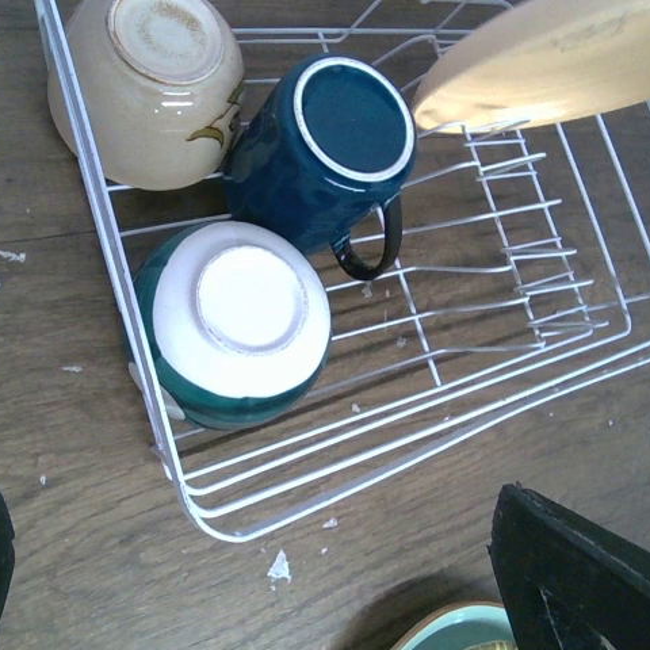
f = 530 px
### If the photo were rotated a quarter turn clockwise, would the dish rack @ (493, 318) end up nearer the bottom or top?
Bottom

### If the dish rack @ (493, 318) swapped spots with whatever lies at the centre of the frame, would the dish rack @ (493, 318) head right or left?
Left

